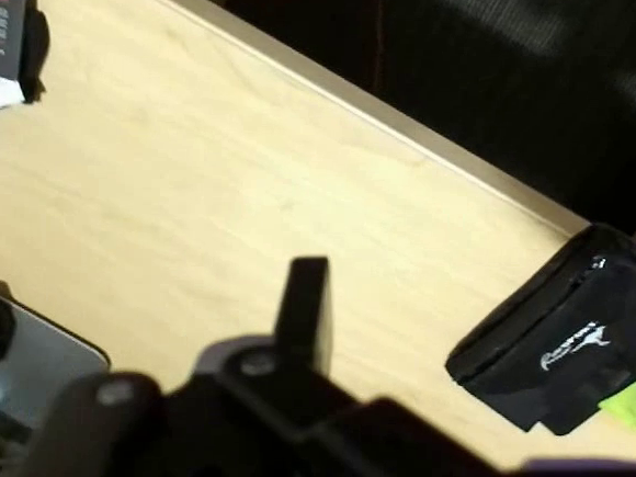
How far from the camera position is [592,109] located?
1236mm

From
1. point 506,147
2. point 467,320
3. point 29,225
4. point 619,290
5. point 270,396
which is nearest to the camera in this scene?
point 270,396

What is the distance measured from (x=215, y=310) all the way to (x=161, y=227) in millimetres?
82

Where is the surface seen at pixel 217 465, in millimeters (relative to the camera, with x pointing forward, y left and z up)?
(117, 14, -32)

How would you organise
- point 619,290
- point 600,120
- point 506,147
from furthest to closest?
point 506,147 > point 600,120 > point 619,290

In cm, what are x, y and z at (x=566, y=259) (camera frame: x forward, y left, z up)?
(48.3, -15.3, -1.3)

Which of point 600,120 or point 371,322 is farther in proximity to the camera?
point 600,120

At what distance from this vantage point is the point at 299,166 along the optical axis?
0.540 metres

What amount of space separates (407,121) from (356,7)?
2.745 ft

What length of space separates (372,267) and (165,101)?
0.181 metres

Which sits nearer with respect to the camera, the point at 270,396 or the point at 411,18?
the point at 270,396

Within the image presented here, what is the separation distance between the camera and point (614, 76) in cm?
119.1

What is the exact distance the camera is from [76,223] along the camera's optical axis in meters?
0.659

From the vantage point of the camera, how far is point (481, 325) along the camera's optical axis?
553 millimetres

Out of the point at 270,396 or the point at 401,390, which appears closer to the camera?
the point at 270,396

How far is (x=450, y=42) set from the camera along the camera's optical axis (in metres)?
1.262

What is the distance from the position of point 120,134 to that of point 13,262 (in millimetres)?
202

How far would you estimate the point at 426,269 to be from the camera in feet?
1.801

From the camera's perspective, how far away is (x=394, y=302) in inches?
22.75

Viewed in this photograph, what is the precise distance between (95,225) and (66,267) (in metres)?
0.065

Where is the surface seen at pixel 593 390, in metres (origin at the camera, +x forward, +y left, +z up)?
(0.535, -0.188, -0.104)

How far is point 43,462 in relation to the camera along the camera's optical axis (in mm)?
99

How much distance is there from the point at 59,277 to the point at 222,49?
295mm
